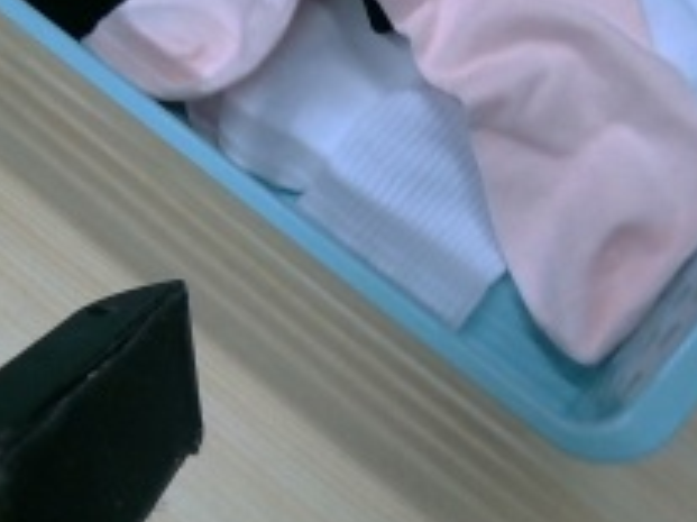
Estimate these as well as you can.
What's the z-distance of the surface at <314, 348> from the camera in centimetres? Digits only.
24.7
Give a pixel on a pink sock, and its distance along the optical axis in centimetres.
<567, 126>, 22.8 cm
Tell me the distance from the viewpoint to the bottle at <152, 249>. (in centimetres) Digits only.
No bottle visible.
Find the white ribbed sock. Give the pixel, then the depth in centimetres.
<382, 176>, 24.6 cm
distance camera the surface at <234, 436>
(in centimetres) Digits only.
24.4
